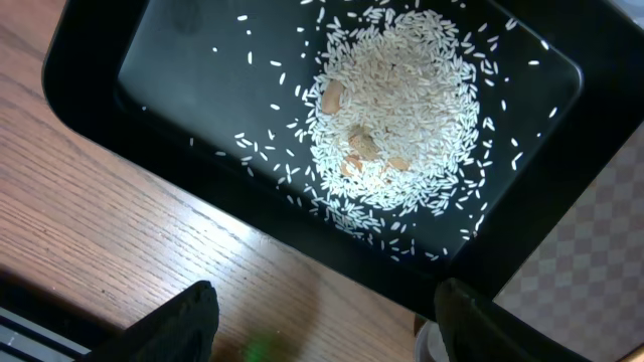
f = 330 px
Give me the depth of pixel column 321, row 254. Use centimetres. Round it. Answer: 19 centimetres.
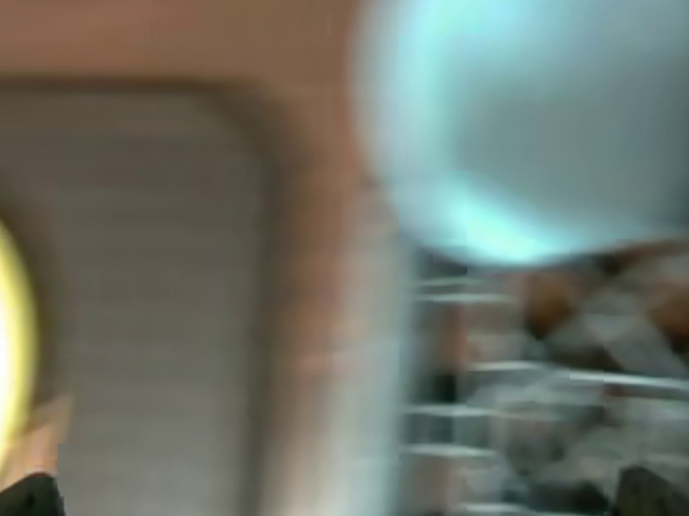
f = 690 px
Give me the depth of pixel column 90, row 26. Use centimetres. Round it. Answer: 33 centimetres.
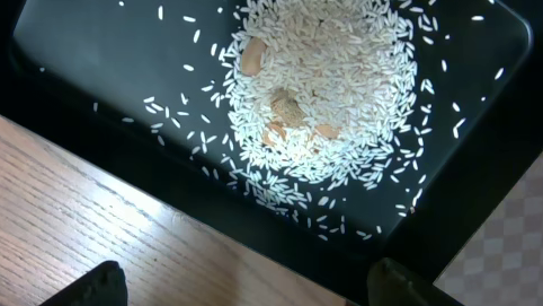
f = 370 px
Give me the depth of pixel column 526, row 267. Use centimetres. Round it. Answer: 25 centimetres.
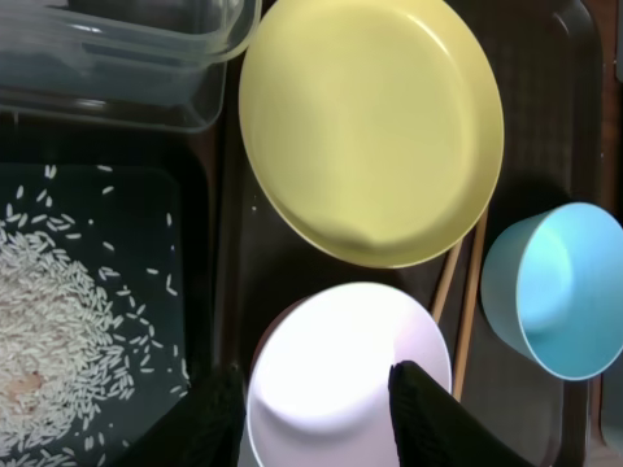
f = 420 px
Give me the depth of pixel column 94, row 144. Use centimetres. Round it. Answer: 21 centimetres.
